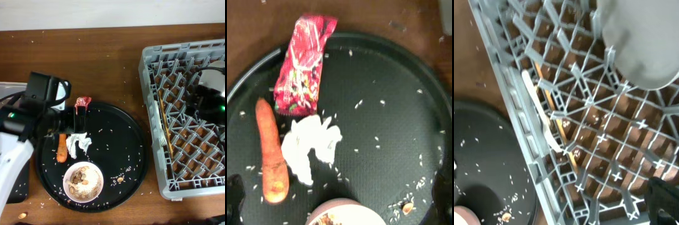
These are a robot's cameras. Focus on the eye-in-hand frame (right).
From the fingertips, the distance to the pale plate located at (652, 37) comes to 24 cm.
